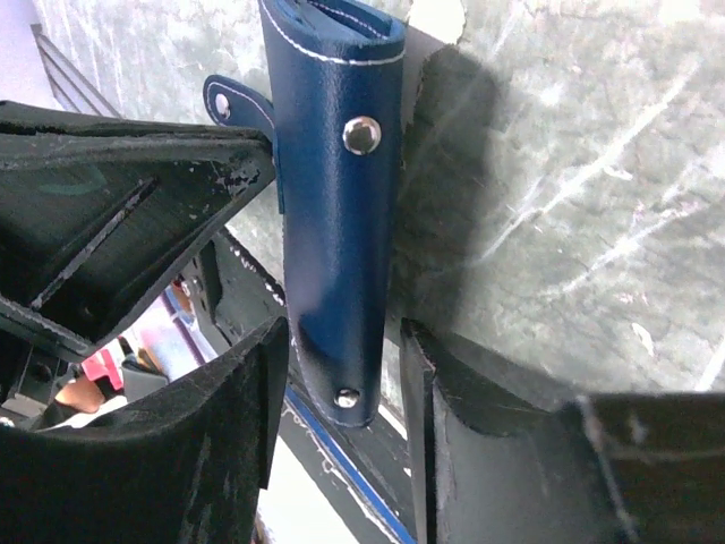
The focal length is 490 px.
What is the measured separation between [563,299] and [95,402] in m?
1.52

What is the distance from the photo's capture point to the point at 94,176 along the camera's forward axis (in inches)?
5.30

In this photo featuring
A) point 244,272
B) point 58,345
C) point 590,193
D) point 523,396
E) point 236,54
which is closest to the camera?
point 590,193

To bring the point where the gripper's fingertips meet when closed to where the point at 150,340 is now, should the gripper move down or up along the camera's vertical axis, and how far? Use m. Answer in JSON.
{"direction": "down", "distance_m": 0.072}

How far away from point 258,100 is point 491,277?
0.10 meters

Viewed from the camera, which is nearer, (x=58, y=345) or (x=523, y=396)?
(x=523, y=396)

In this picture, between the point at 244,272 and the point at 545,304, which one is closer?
the point at 545,304

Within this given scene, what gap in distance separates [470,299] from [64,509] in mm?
100

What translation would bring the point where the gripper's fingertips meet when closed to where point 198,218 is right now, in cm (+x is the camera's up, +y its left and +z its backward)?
(3.5, 4.5, -0.2)

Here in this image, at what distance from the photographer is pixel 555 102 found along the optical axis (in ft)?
0.29

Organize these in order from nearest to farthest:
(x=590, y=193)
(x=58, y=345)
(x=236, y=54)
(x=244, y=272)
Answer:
1. (x=590, y=193)
2. (x=58, y=345)
3. (x=236, y=54)
4. (x=244, y=272)

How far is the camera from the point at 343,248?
105 millimetres

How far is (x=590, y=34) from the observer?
3.09 inches

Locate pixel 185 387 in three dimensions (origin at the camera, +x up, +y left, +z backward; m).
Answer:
(-0.022, 0.034, -0.094)

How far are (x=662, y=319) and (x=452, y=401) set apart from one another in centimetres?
4.1

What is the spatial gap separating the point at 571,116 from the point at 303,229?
0.190ft

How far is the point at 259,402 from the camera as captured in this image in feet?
0.36

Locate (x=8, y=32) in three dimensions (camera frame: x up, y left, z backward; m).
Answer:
(0.234, 0.346, -0.474)

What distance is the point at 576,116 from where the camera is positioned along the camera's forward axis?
0.281ft

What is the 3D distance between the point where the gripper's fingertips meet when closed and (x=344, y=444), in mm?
103

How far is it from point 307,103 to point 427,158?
4.0cm

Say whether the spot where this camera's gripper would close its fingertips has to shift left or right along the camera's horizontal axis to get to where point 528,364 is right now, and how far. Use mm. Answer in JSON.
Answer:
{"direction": "right", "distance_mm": 45}

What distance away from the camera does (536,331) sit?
0.11m

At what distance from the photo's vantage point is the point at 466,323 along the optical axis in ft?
0.43

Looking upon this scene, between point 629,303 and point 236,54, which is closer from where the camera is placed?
point 629,303

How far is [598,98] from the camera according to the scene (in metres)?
0.08

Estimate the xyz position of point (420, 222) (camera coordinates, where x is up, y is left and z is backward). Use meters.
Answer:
(0.013, -0.015, -0.130)
